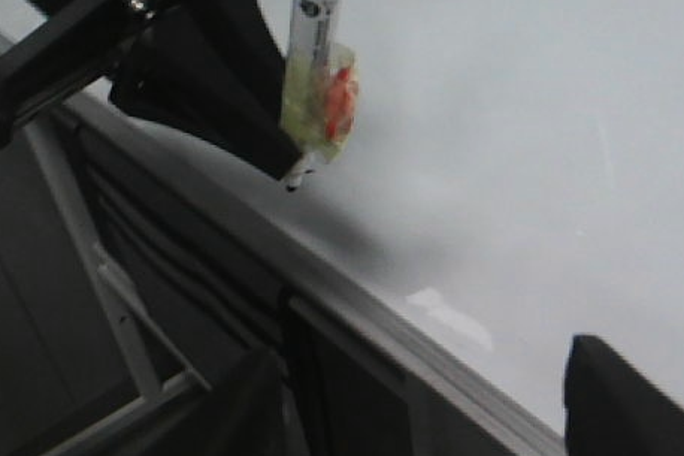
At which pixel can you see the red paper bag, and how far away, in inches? Not in this picture.
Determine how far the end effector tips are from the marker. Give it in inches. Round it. 6 inches.
